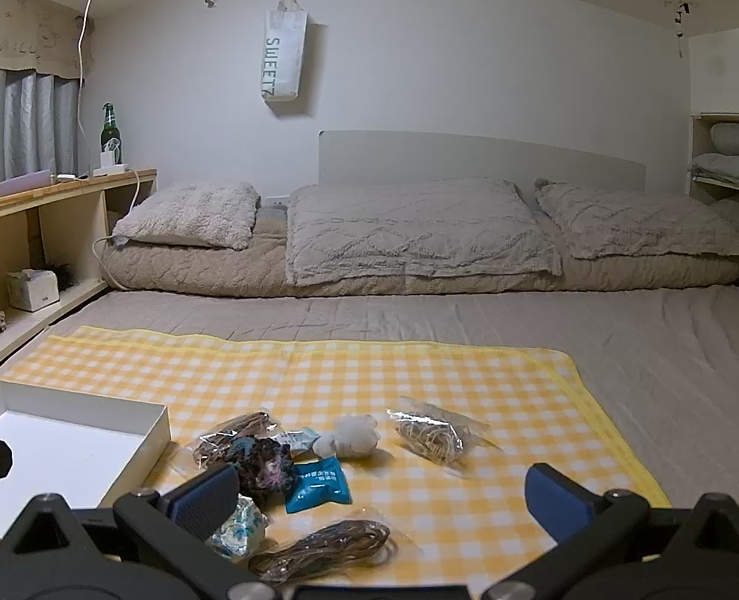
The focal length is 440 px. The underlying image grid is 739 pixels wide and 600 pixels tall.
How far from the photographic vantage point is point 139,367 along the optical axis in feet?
2.231

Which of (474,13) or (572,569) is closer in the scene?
(572,569)

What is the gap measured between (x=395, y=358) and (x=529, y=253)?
55.1cm

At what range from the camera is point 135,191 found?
124.1 centimetres

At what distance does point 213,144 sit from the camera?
52.59 inches

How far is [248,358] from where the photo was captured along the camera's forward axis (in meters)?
0.733

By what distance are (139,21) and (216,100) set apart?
1.548 feet

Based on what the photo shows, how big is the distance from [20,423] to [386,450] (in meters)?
0.525

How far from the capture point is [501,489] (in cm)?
41.9

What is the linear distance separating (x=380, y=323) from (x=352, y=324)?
56 millimetres

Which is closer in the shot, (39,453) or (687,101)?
(39,453)

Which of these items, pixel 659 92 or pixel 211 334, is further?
pixel 659 92

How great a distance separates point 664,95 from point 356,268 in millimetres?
1355

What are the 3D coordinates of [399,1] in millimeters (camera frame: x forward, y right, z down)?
(1201, 84, -975)

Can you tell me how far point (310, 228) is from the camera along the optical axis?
1.120 m

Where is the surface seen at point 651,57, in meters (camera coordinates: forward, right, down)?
(1.231, 1.019, -0.952)

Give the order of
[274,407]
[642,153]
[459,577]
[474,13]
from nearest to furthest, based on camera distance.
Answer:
1. [459,577]
2. [274,407]
3. [474,13]
4. [642,153]

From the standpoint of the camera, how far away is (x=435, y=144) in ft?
4.441

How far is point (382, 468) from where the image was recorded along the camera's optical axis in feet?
1.511

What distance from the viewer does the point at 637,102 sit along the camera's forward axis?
1.292 m

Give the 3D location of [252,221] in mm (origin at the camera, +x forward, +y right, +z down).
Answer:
(1171, -317, -218)

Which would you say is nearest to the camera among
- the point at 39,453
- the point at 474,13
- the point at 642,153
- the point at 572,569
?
the point at 572,569

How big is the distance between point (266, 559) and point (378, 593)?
0.330m
